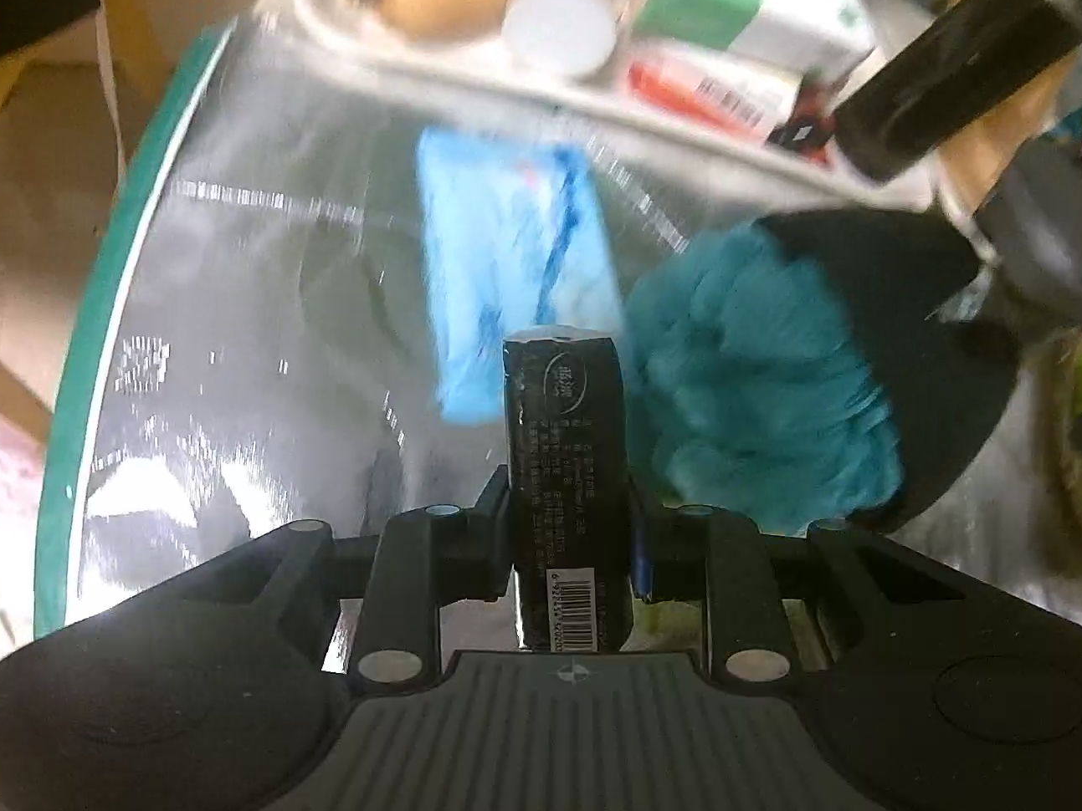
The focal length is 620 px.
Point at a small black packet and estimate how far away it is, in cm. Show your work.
Location: (566, 484)
Edges: (509, 492), (629, 488)
Apparent size = √((629 − 509)² + (492 − 488)²) = 120 px
Physical size ≈ 2.4 cm
Depth = focal length × physical size ÷ apparent size = 620 × 2.4 ÷ 120 = 12.4 cm
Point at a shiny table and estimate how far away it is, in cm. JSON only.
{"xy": [242, 284], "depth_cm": 22.2}
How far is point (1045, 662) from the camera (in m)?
0.049
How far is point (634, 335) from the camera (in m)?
0.243
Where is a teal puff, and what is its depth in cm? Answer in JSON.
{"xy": [753, 384], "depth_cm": 19.8}
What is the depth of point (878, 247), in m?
0.195
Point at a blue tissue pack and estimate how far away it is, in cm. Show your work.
Location: (510, 267)
Edges: (424, 279), (610, 261)
Apparent size = √((610 − 424)² + (279 − 261)²) = 187 px
Physical size ≈ 7.9 cm
Depth = focal length × physical size ÷ apparent size = 620 × 7.9 ÷ 187 = 26.2 cm
